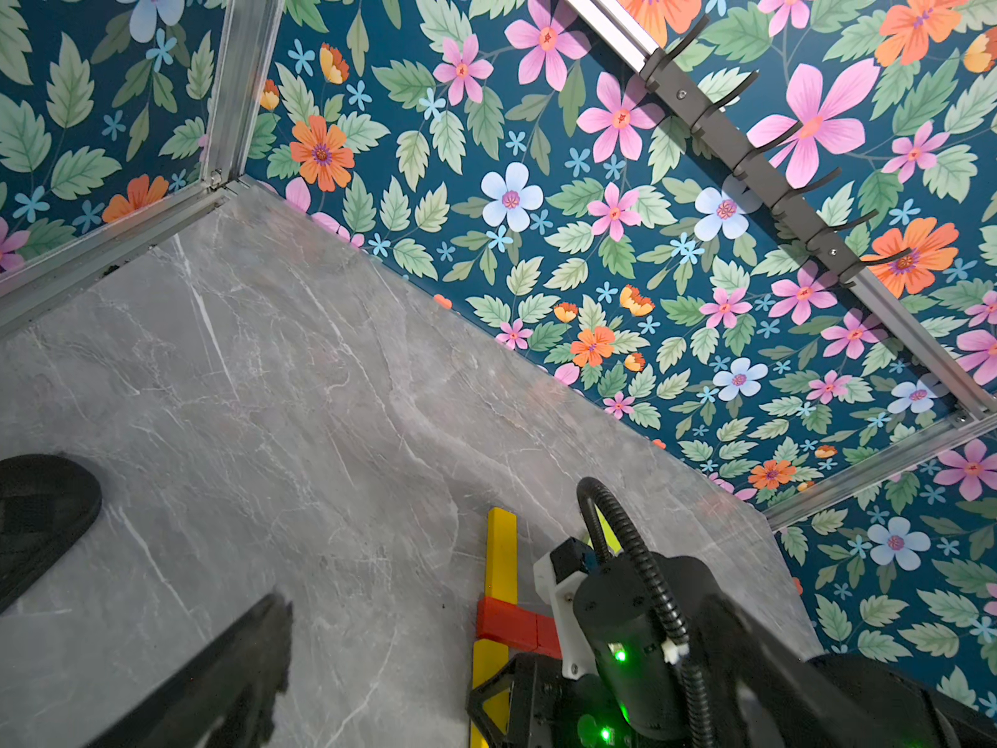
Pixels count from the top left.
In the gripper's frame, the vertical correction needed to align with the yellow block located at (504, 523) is 243 millimeters down.
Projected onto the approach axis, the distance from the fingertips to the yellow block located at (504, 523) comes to 270 millimeters.
